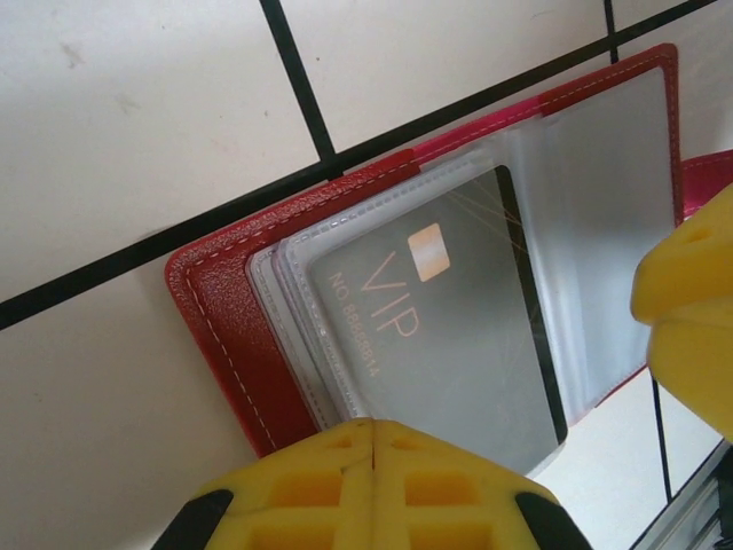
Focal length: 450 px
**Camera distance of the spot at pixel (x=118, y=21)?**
73 mm.

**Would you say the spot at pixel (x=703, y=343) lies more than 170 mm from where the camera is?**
Nope.

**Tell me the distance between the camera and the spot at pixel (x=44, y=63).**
69 mm.

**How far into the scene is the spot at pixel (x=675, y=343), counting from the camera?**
82 mm.

